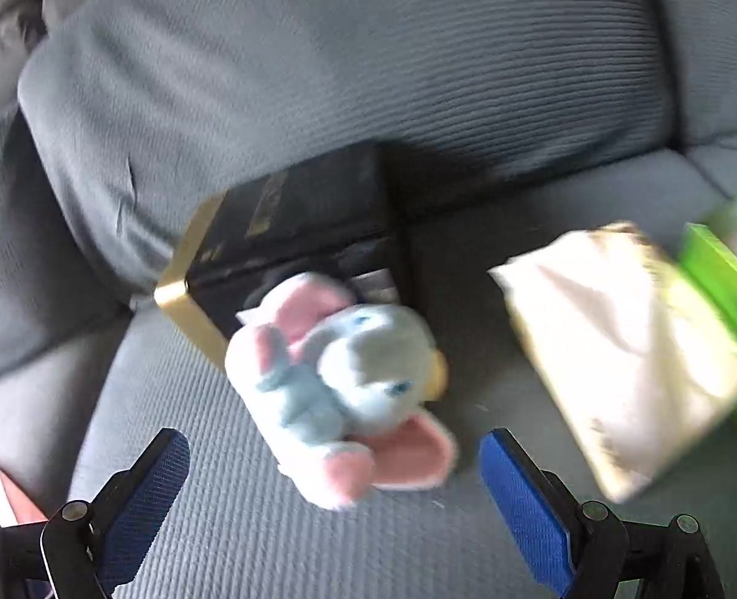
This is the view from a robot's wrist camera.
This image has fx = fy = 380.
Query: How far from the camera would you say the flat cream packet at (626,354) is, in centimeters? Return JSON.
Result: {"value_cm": 12.4}
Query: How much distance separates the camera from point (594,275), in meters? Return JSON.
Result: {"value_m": 0.163}
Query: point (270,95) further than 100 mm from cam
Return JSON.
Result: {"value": true}
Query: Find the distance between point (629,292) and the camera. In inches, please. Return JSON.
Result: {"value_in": 5.8}
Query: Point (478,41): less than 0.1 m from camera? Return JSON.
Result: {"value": false}
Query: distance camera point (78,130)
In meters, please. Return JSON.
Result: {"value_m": 0.263}
